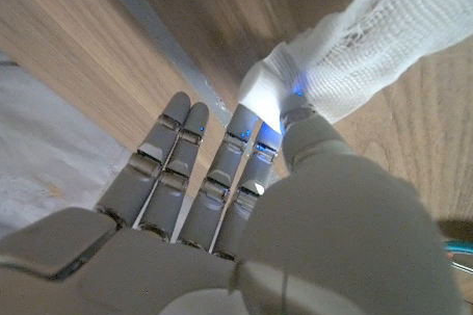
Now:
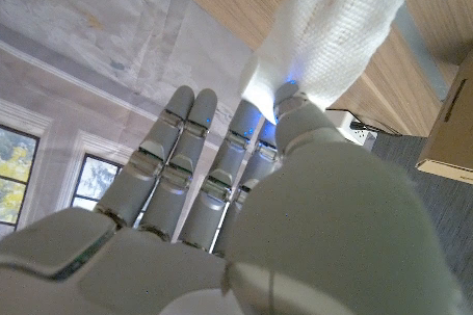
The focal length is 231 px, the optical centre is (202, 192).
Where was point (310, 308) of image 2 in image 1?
moved
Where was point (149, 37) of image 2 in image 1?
hidden
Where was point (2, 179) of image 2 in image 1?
out of view
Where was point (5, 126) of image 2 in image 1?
out of view
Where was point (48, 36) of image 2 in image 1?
out of view
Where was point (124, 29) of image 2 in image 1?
[86, 197]
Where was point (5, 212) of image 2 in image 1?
out of view
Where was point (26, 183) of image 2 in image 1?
out of view
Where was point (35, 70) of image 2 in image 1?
out of view
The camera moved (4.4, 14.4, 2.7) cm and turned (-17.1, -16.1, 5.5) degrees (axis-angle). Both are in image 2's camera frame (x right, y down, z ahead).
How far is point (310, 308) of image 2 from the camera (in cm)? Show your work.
Same point in image 1: it moved, so can't triangulate
Depth ≈ 4.5 cm
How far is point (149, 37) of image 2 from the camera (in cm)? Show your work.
Same point in image 1: hidden, so can't triangulate
Depth ≈ 38.9 cm
